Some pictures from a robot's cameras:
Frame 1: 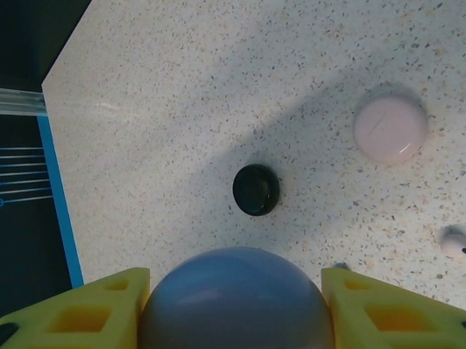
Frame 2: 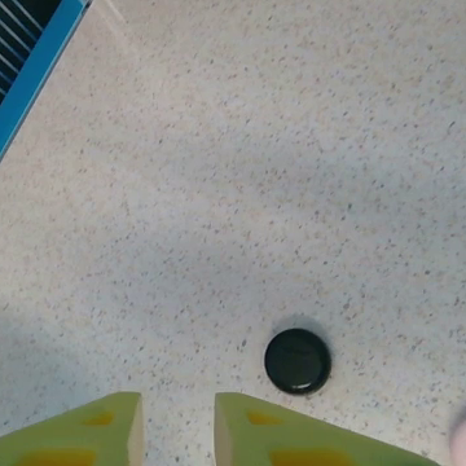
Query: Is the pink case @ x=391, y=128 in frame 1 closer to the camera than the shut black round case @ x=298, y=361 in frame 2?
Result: Yes
